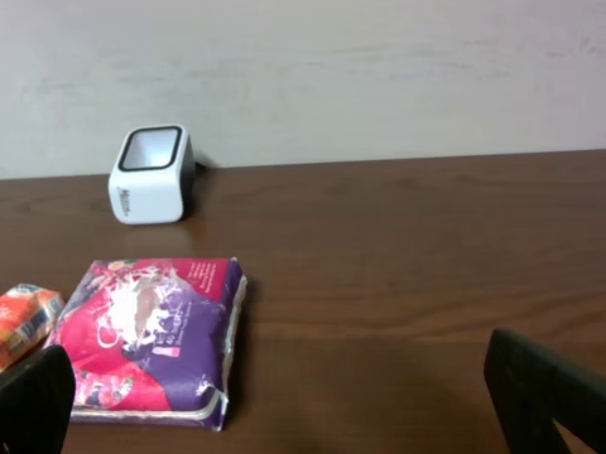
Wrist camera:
Prompt: Relative to the gripper, how far over to the left or right is the orange snack packet seen at (8, 327) in inches? Just the number. Use signs: + is right.
Response: -8.3

Prompt: Going 5 inches along the direction the fingers point: short of the orange snack packet seen at (8, 327) still?
Response: Yep

